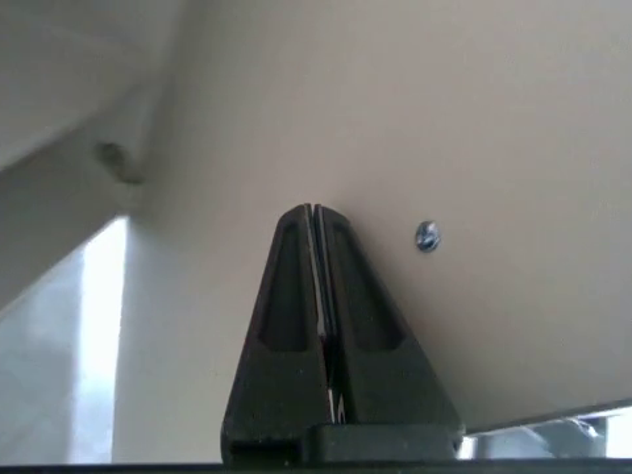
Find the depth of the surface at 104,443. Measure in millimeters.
589
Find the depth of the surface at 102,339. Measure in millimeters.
647
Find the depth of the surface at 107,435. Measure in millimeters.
595
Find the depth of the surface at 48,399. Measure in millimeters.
568
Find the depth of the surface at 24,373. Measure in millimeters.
566
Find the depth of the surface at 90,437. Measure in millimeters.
583
